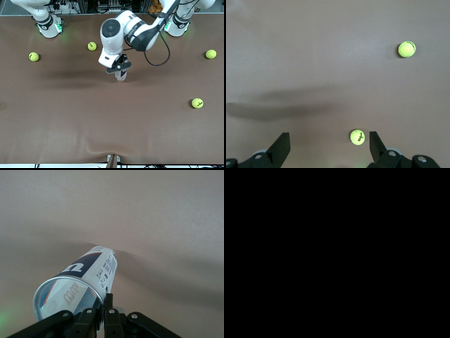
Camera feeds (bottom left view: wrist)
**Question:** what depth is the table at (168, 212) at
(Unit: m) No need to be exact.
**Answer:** 0.36 m

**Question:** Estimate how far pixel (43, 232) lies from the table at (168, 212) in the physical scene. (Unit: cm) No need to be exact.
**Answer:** 36 cm

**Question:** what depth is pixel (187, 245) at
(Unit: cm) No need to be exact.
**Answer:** 38 cm

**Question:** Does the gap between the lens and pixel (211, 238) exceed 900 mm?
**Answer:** No

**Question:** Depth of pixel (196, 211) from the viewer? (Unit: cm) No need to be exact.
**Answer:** 35 cm

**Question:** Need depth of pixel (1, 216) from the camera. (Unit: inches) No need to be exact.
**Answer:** 16 in

